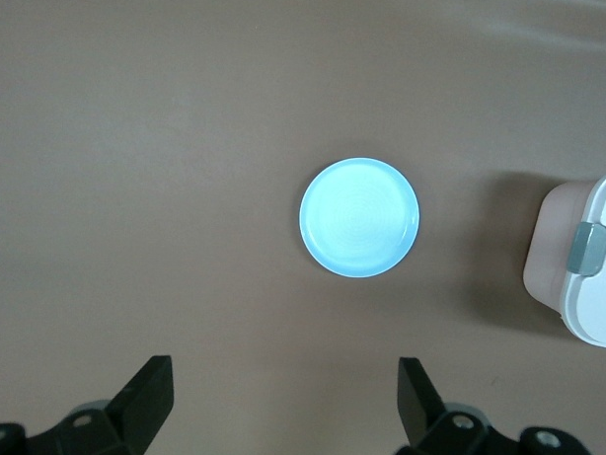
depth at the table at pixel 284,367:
24.8 in.
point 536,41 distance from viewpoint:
23.0 in.
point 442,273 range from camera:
24.4 in.
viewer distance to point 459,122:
23.4 in.
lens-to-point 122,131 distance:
23.1 in.
